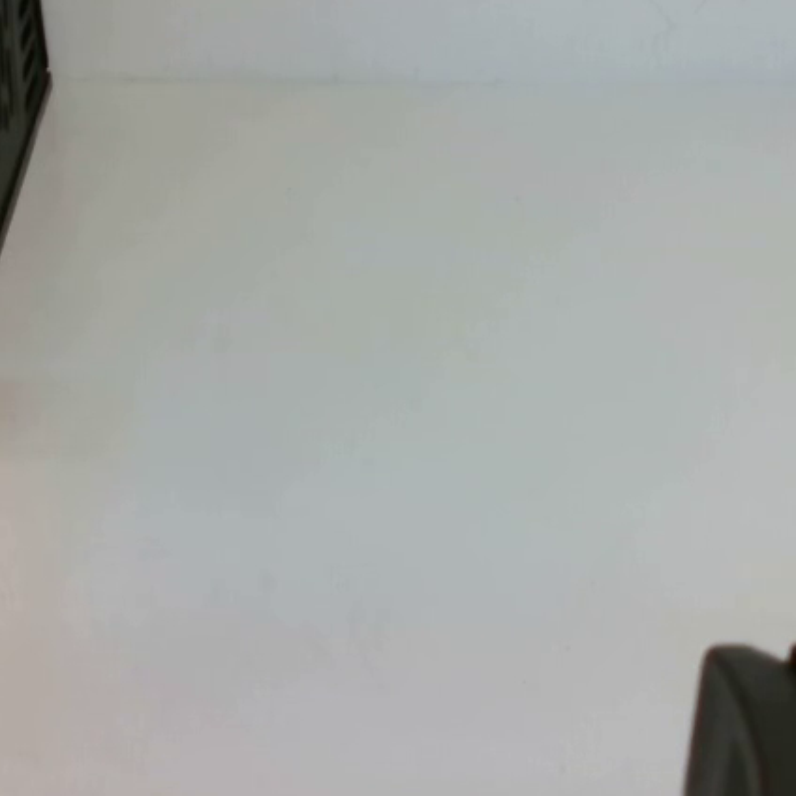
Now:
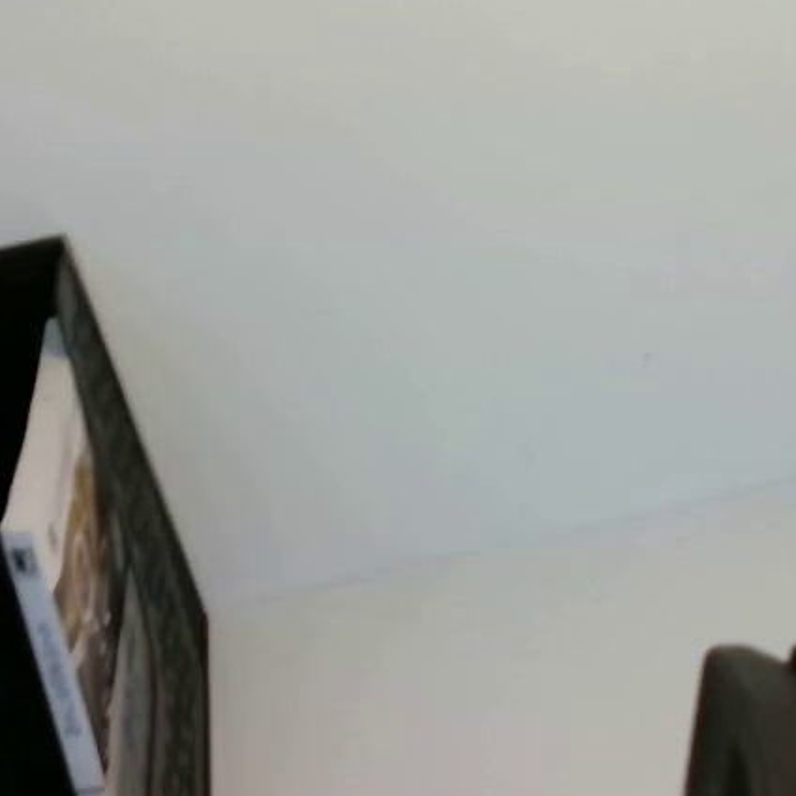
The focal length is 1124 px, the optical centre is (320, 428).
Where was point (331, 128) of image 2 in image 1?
out of view
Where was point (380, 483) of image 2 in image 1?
out of view
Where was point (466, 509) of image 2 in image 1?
[416, 19]
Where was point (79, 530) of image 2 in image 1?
out of view
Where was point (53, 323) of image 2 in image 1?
out of view
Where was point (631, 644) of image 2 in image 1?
[588, 196]
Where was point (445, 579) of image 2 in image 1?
[368, 104]
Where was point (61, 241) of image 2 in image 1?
out of view
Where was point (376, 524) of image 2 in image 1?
[297, 8]
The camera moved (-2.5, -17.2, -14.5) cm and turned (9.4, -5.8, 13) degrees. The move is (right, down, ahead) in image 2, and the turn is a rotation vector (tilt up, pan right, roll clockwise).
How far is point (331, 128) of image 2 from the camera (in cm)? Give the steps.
Match in image 1: out of view, so can't triangulate
Depth by eye: about 57.1 cm
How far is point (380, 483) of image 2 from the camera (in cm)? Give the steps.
Match in image 1: out of view, so can't triangulate
Depth by eye: about 70.4 cm
